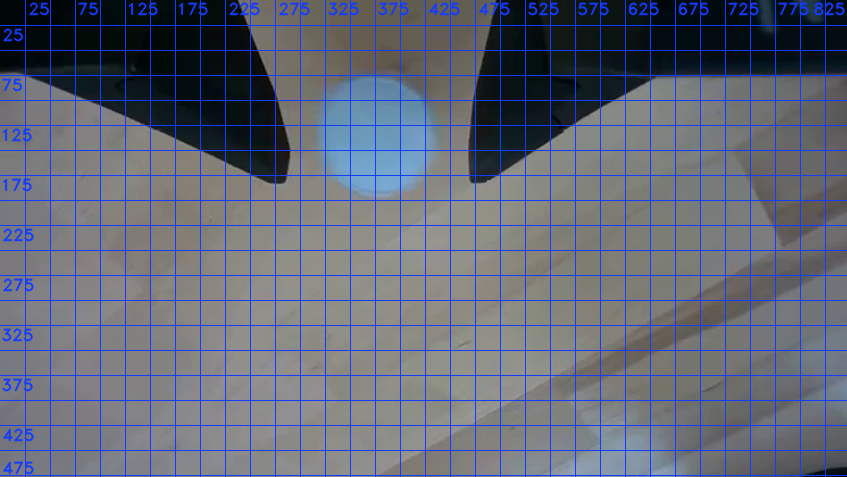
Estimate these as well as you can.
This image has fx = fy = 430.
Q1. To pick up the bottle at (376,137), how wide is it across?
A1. Around 2.7 centimeters.

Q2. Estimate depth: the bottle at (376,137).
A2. Around 9.5 centimeters.

